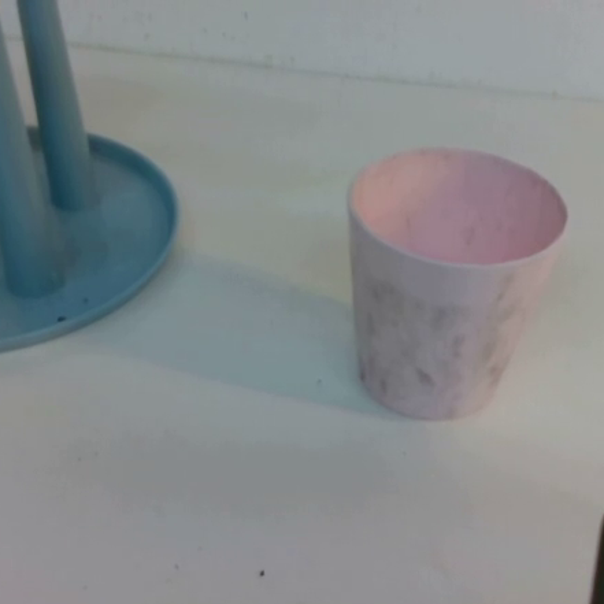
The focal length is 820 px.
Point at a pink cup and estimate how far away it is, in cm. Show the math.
Pixel: (456, 229)
Edges: (458, 151), (458, 417)
Size in the image = 417 - 151 = 266 px
Actual size ≈ 10.7 cm
Distance from the camera = focal length * actual size / size in the image = 820 * 10.7 / 266 = 33.0 cm
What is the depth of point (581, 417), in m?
0.345
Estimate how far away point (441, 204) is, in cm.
33.1
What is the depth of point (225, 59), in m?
0.583
